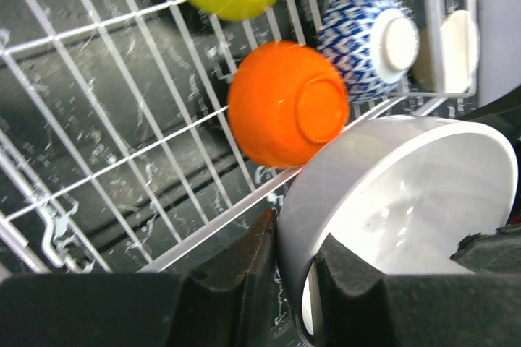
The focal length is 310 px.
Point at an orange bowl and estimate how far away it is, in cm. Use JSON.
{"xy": [289, 110], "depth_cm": 24.3}
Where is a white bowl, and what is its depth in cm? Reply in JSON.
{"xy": [406, 187], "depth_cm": 16.0}
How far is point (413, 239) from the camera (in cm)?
16.9
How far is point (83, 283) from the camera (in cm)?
3.3
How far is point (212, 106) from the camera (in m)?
0.302
